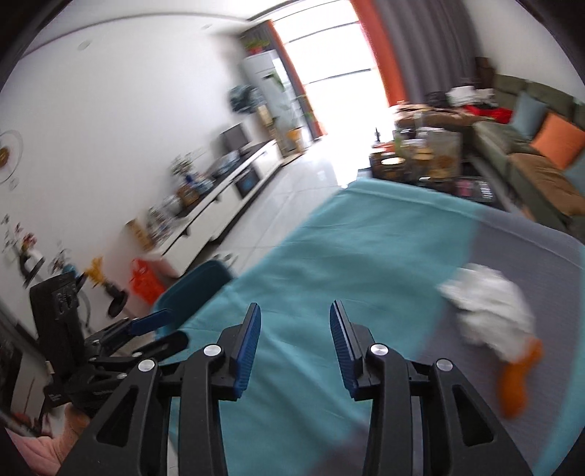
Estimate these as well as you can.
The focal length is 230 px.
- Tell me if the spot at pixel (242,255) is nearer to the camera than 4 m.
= Yes
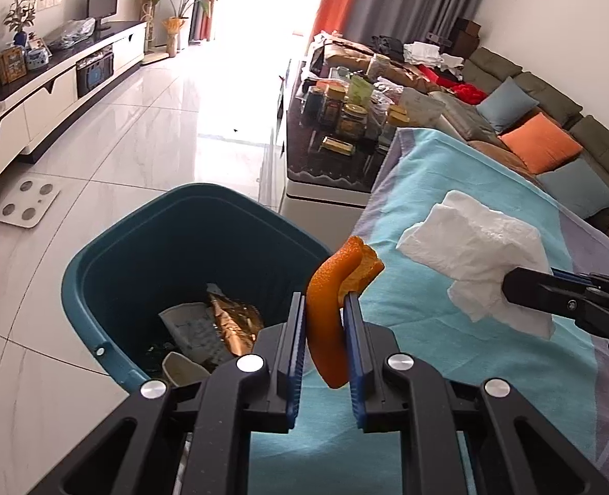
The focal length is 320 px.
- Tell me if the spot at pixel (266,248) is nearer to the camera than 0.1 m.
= No
